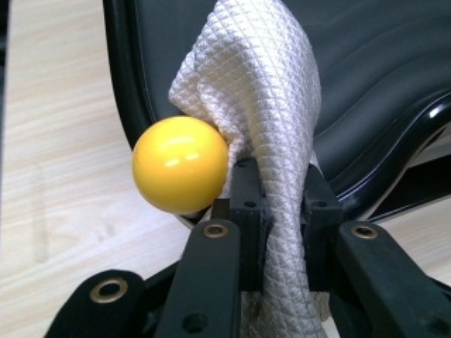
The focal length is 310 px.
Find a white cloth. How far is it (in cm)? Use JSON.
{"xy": [258, 90], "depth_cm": 8.8}
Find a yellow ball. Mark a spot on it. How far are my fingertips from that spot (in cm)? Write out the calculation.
Where the fingertips would meet: at (274, 186), depth ≈ 11.2 cm
Yellow ball: at (181, 164), depth ≈ 10.3 cm
Ahead = object depth - fingertip depth = 10.3 - 11.2 = -0.9 cm
Right of the fingertips ≈ -3.2 cm
Down from the fingertips ≈ -0.8 cm
Straight-line distance = √(ahead² + right² + down²) = √((-0.9)² + (-3.2)² + (-0.8)²) = 3.4 cm
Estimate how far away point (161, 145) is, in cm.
10.4
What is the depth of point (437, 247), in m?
0.215
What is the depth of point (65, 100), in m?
0.293
